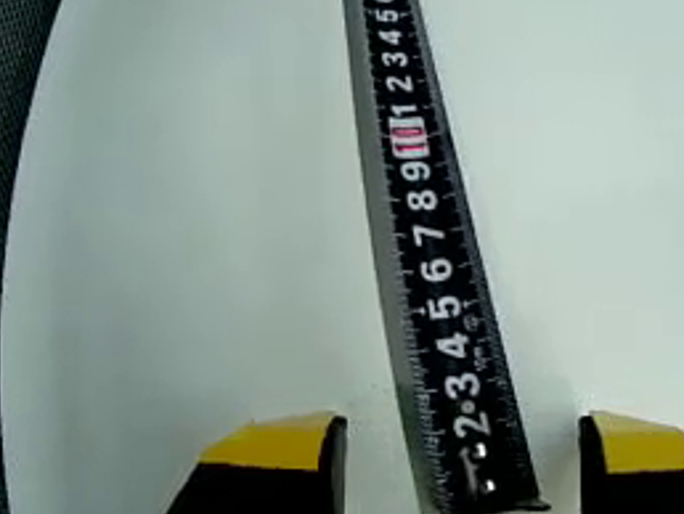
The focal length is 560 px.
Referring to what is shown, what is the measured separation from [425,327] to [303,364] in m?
0.036

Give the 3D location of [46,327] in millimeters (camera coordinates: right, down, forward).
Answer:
(-99, 27, 170)

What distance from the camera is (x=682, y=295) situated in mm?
138

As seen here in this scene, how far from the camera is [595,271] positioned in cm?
14.6

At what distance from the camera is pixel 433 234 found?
0.487 ft

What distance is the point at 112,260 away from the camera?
173 millimetres

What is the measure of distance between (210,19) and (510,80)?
11.6 cm

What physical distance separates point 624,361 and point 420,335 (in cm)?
5.6

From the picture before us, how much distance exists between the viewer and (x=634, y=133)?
0.513ft

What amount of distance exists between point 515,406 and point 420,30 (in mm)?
121

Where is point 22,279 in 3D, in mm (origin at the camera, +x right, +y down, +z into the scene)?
(-114, 13, 177)

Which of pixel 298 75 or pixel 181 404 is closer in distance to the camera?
pixel 181 404

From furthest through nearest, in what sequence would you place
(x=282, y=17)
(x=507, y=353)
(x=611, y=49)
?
(x=282, y=17) > (x=611, y=49) > (x=507, y=353)

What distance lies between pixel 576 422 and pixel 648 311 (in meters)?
0.037

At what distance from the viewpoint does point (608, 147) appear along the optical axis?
15.7cm

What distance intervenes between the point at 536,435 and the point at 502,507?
0.081ft

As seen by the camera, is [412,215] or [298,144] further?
[298,144]

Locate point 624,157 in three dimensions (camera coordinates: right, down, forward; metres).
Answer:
(0.086, -0.029, 0.155)

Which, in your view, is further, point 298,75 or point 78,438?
point 298,75

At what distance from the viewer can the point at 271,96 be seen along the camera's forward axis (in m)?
0.183

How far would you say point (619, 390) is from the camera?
5.31 inches

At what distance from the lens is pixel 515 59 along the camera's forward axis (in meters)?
0.172

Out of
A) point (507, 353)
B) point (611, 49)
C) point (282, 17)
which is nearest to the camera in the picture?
point (507, 353)
